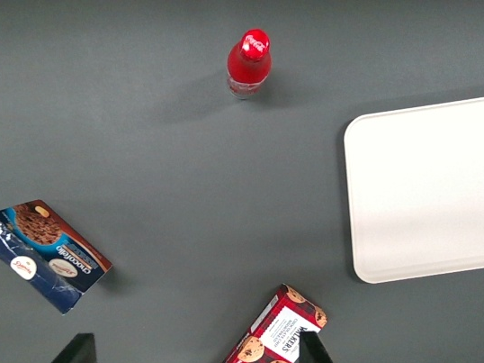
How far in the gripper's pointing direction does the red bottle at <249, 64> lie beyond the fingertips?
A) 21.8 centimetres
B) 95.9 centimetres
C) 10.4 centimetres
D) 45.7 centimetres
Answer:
A
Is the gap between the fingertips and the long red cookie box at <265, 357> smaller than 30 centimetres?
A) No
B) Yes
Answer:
A
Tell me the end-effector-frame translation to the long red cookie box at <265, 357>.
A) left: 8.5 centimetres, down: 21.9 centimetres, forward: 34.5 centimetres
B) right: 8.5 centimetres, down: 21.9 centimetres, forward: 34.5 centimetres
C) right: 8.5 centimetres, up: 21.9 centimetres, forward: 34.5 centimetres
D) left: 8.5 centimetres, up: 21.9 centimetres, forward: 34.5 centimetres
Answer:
B
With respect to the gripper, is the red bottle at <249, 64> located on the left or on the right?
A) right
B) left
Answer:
A
